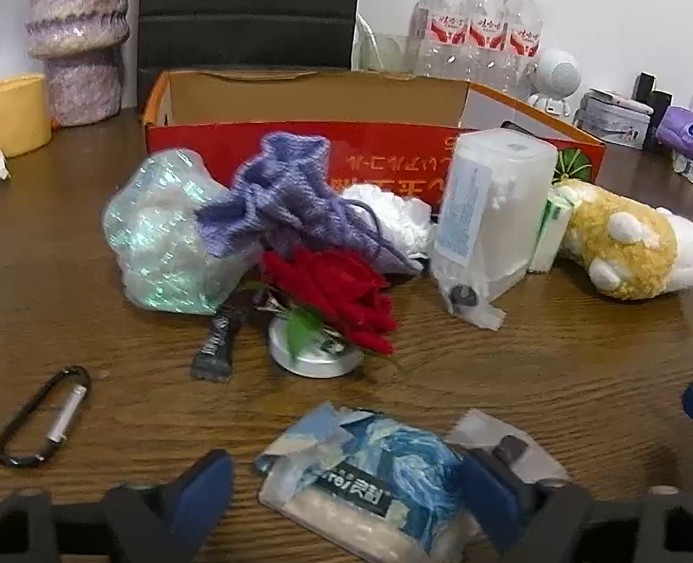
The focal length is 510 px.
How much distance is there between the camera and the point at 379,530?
0.134 meters

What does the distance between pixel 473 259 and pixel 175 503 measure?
0.661 feet

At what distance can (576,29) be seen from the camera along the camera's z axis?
2.394 feet

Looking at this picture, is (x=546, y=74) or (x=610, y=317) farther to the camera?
(x=546, y=74)

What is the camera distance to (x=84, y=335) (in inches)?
8.64

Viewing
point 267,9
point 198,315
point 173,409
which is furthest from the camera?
point 267,9

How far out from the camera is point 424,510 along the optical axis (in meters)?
0.134

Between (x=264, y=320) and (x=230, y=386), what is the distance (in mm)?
43

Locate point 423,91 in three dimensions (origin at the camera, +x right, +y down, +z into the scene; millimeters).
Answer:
(83, -210, 531)

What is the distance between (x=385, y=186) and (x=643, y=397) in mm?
200

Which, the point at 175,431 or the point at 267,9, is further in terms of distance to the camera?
the point at 267,9

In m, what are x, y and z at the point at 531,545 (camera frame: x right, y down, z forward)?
(0.031, 0.043, 0.071)

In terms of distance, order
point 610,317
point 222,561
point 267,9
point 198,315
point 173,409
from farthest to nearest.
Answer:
point 267,9 → point 610,317 → point 198,315 → point 173,409 → point 222,561

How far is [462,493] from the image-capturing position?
132 millimetres

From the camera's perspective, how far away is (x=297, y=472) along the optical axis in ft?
0.485

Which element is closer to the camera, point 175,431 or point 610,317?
point 175,431

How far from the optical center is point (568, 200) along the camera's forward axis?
0.290 metres

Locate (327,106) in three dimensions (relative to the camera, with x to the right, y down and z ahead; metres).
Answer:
(-0.019, -0.183, 0.513)

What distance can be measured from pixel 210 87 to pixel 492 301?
35.3 cm

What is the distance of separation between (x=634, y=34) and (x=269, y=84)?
0.705m

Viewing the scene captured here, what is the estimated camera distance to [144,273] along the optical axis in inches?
8.27

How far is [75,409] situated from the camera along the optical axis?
6.92 inches

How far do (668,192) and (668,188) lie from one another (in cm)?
2.2
